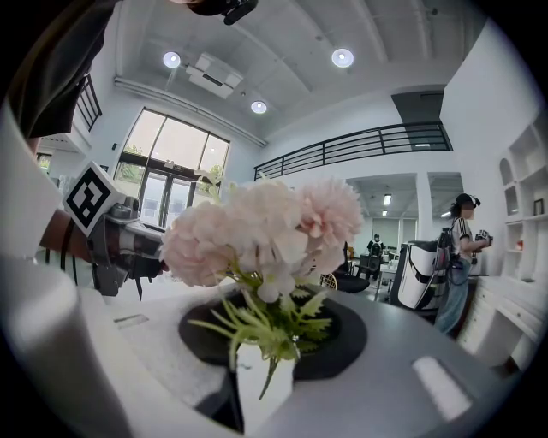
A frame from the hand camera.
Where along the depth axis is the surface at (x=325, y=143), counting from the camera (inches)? It's roughly 130 in from the lens.
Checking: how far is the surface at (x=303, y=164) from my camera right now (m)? The camera is 3.80 m from the surface at (x=303, y=164).
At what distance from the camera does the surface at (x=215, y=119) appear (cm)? About 388 cm from the camera.
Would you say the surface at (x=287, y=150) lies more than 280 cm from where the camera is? Yes
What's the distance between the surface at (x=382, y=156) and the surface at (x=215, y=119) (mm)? Somewhere around 5423 mm.
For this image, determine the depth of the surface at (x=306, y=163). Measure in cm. About 373 cm.
